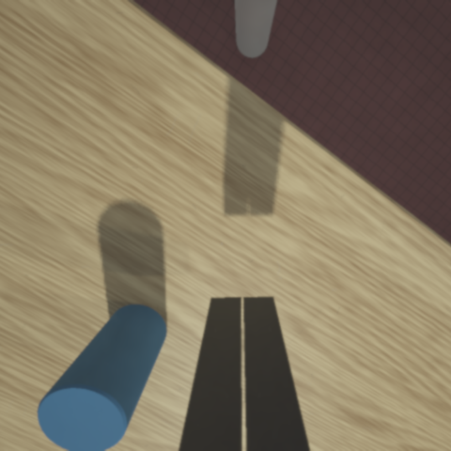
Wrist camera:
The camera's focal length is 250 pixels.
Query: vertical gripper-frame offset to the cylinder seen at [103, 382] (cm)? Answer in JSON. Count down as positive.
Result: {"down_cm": 2.3}
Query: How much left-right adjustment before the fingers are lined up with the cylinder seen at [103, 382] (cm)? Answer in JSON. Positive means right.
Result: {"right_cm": -5.9}
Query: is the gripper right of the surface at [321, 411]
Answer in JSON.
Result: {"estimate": false}
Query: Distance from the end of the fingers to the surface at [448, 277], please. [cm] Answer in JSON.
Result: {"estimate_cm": 13.7}
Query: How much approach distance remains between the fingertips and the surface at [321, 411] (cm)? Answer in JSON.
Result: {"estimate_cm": 3.9}
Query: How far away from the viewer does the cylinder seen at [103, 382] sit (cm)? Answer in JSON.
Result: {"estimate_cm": 10.4}
